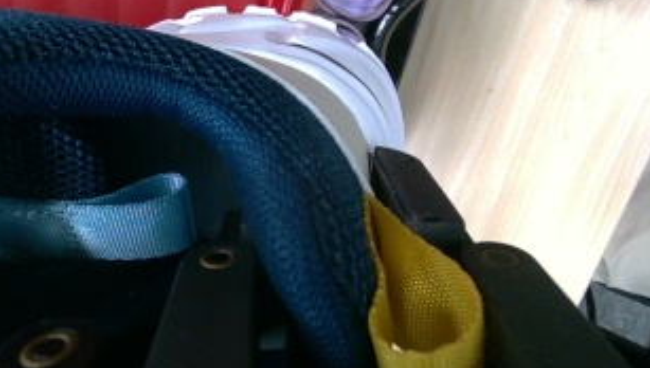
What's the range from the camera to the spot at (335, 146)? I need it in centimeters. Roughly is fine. Approximately 8 centimeters.
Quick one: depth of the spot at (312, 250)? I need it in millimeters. Approximately 71 millimeters.
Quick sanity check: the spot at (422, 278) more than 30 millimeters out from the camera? Yes.
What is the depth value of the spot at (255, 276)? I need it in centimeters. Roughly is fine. Approximately 7 centimeters.
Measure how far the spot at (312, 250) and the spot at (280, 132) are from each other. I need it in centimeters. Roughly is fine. Approximately 2 centimeters.
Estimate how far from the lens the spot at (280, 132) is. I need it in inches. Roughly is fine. Approximately 3 inches.
